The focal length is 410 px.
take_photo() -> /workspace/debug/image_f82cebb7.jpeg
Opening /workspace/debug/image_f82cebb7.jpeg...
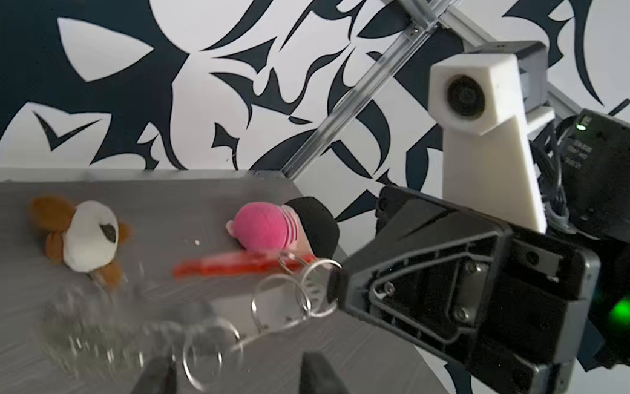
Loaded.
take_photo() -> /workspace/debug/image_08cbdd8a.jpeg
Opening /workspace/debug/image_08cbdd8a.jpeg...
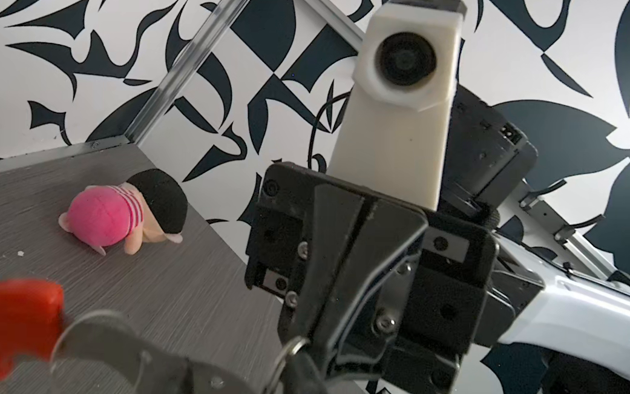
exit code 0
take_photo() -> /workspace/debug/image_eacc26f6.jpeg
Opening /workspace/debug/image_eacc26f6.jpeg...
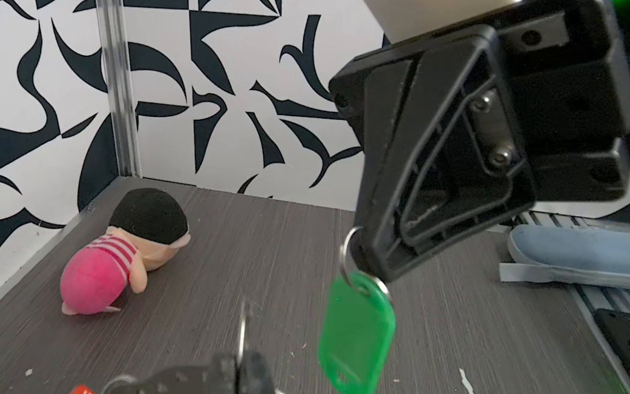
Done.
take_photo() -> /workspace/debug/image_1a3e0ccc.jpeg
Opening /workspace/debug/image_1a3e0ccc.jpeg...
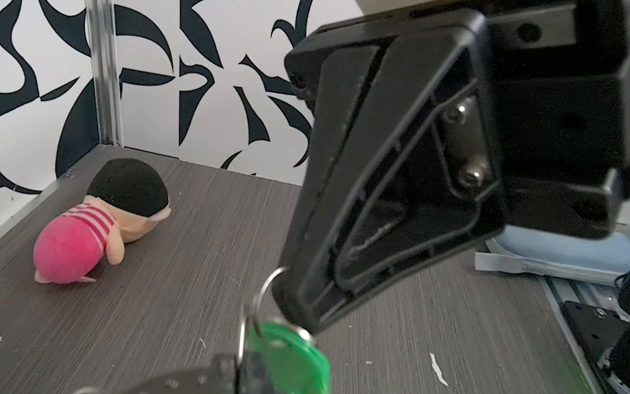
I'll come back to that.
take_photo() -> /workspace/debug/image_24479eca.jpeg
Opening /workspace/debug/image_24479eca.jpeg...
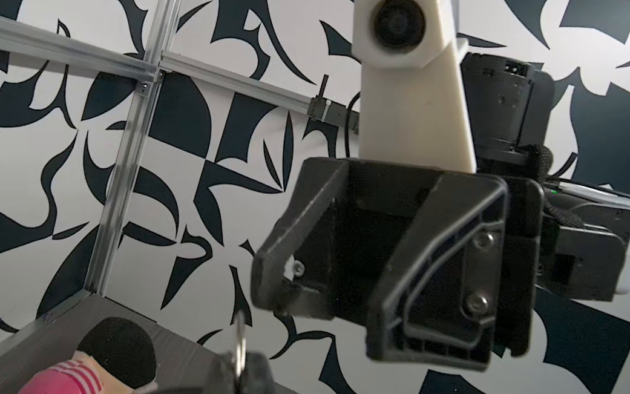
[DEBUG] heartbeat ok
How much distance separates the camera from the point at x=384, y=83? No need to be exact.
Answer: Roughly 7 inches.
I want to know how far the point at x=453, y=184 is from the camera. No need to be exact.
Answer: Roughly 6 inches.
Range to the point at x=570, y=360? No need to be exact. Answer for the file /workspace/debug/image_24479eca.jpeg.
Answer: Roughly 31 inches.
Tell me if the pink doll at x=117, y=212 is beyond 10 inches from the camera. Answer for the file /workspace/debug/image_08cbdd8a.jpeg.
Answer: Yes.
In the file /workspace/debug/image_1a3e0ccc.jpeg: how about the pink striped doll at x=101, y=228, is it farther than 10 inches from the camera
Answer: Yes.
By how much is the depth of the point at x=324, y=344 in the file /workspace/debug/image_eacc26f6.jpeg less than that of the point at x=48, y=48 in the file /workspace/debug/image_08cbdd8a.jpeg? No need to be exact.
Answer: 12 inches.
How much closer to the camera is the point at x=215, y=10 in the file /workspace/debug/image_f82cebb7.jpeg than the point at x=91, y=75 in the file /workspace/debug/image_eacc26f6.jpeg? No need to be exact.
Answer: 7 inches.
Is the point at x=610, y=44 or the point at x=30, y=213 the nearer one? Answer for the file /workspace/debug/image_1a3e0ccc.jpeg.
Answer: The point at x=610, y=44.
